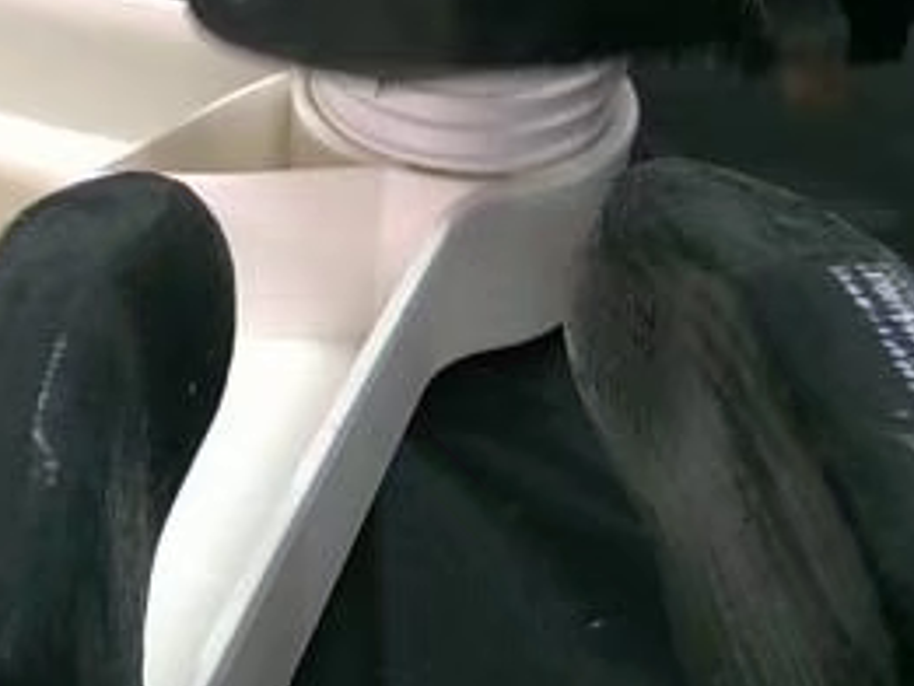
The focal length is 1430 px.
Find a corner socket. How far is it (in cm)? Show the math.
Pixel: (471, 113)
Opposite edges: (307, 129), (636, 118)
Size in pixels = √((636 − 307)² + (129 − 118)²) = 329 px
Physical size ≈ 4.8 cm
Distance from the camera = focal length × physical size / size in pixels = 1430 × 4.8 / 329 = 20.9 cm
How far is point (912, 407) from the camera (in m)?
0.07
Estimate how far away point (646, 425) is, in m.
0.09
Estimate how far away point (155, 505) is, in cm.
8.1
